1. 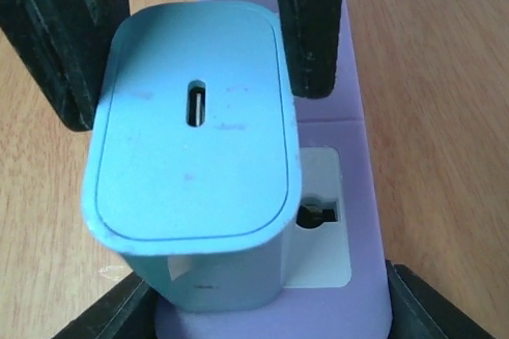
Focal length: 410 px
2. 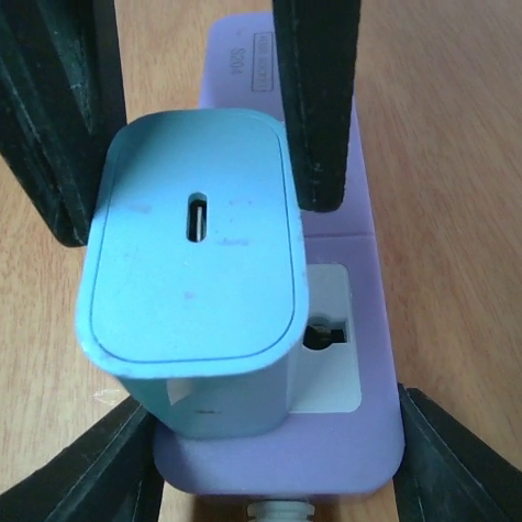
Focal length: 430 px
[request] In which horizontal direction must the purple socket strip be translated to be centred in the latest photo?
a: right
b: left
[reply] b
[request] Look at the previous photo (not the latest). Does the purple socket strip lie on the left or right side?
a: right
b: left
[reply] a
